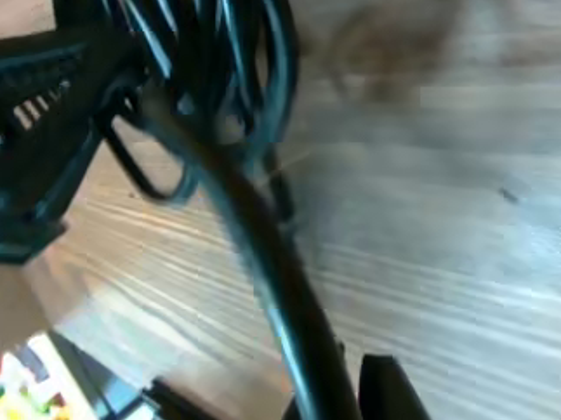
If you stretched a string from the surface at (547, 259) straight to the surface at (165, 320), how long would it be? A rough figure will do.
37 centimetres
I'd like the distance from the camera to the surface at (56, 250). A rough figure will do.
64 centimetres
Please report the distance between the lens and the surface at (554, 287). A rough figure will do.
16 centimetres
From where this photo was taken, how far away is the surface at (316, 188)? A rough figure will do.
23 centimetres
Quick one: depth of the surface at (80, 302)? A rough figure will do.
68 centimetres
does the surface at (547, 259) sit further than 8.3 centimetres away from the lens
yes
